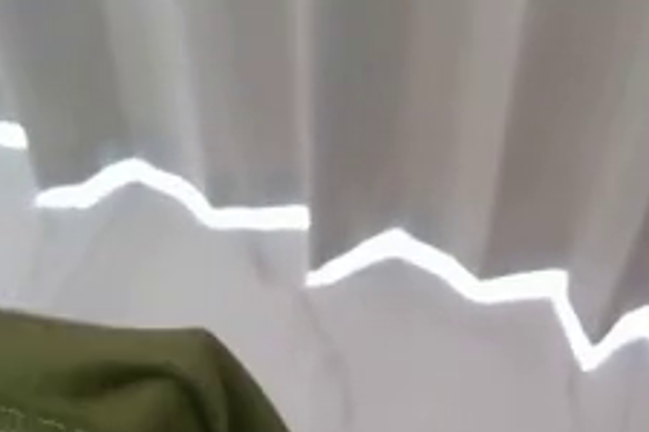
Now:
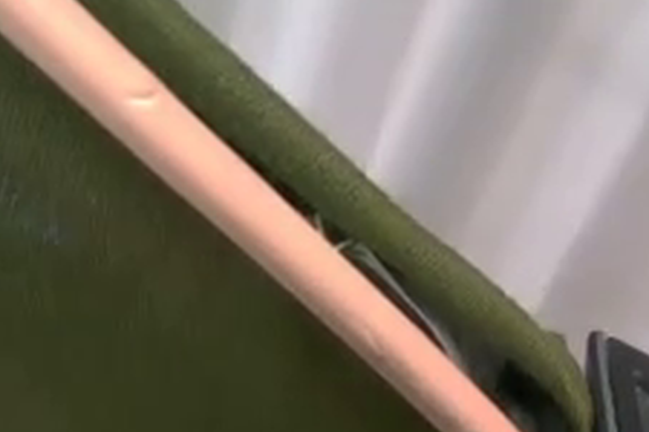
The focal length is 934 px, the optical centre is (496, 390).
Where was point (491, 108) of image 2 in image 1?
out of view
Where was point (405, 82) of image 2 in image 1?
out of view
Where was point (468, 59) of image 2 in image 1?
out of view
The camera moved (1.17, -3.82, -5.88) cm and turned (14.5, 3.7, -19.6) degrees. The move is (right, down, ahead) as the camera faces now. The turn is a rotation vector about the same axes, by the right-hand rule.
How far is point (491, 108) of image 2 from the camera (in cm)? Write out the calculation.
Match in image 1: out of view, so can't triangulate
Depth ≈ 104.3 cm
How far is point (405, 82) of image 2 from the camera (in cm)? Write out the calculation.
Match in image 1: out of view, so can't triangulate
Depth ≈ 107.2 cm
